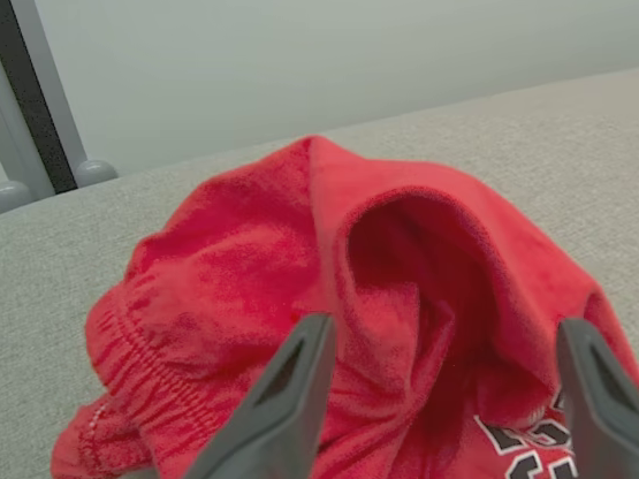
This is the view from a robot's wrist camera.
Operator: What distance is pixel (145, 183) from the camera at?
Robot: Roughly 38.4 cm
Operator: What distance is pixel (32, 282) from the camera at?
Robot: Roughly 30.6 cm
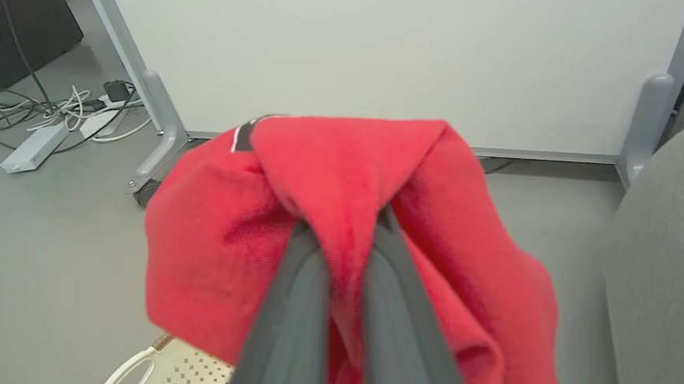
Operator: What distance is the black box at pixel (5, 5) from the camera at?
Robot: Roughly 145.0 cm
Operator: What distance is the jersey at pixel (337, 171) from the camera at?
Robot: Roughly 7.4 cm
